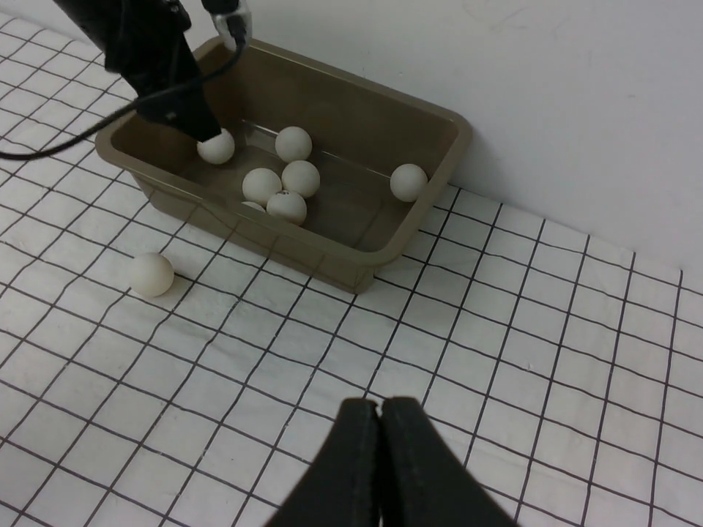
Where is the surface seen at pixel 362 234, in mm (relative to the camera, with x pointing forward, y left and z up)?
(678, -11, 30)

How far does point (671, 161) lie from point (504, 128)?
15.5 cm

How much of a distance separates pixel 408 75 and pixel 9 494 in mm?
505

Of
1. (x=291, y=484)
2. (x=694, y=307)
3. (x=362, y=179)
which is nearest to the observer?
(x=291, y=484)

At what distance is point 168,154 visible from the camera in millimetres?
704

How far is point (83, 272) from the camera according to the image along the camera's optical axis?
0.625 meters

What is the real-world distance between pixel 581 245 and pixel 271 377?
0.351 m

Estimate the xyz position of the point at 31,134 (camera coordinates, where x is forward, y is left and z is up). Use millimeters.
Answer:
(741, 352, 142)

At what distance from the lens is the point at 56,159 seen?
719 mm

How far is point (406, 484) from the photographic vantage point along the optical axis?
0.086 metres

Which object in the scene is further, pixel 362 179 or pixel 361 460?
pixel 362 179

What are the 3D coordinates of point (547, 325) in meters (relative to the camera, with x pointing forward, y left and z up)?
(0.621, -0.184, -0.058)

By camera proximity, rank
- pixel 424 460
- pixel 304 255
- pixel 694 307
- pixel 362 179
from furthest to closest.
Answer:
pixel 362 179 > pixel 694 307 > pixel 304 255 > pixel 424 460

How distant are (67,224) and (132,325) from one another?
146 mm

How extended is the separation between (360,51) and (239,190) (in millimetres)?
191

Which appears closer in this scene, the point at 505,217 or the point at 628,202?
the point at 628,202

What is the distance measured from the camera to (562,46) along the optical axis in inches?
22.61

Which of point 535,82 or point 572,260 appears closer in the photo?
point 535,82

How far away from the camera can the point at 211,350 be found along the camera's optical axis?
0.579 metres

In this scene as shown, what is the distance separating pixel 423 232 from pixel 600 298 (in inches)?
7.29

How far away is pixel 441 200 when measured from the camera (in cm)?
71.7

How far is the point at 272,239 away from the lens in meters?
0.608

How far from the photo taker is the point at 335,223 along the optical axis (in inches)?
27.04
